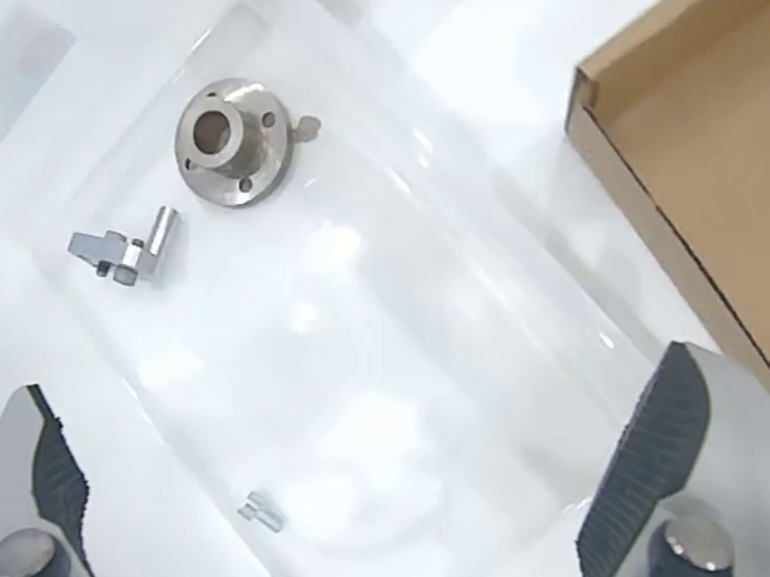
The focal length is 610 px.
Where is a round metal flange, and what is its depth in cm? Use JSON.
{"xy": [233, 134], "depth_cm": 26.0}
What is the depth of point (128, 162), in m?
0.296
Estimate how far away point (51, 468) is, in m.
0.097
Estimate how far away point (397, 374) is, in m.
0.267
